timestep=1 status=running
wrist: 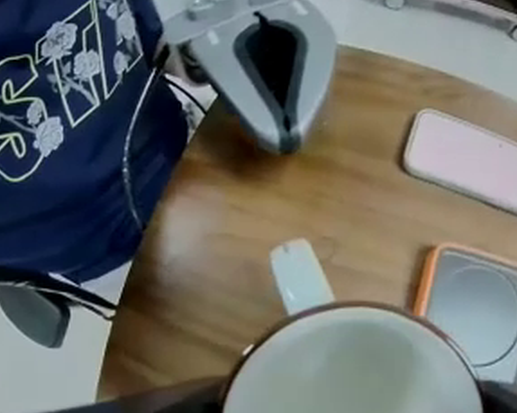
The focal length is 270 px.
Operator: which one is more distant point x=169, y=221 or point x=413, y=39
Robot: point x=413, y=39
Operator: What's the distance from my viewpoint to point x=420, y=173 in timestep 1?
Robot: approximately 20.8 cm
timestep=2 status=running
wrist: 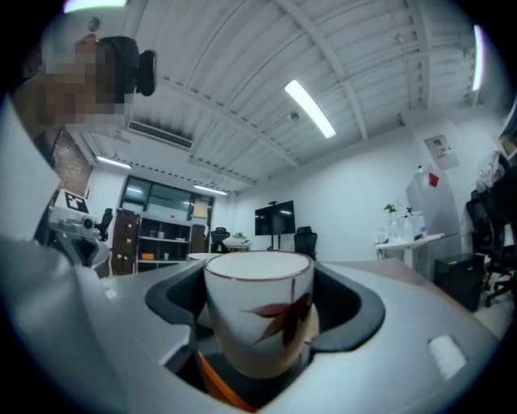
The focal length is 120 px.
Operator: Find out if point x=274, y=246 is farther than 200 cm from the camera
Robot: yes
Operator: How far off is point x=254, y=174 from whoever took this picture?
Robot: approximately 399.6 cm
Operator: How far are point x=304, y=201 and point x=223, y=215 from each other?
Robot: approximately 332.3 cm
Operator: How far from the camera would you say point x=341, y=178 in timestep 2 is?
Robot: approximately 228.5 cm
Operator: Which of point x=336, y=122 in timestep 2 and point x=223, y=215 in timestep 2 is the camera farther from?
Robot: point x=223, y=215 in timestep 2
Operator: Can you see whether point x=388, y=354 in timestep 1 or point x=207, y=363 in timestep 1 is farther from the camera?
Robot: point x=207, y=363 in timestep 1
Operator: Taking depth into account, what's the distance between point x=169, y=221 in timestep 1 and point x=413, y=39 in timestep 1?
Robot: approximately 164.1 cm
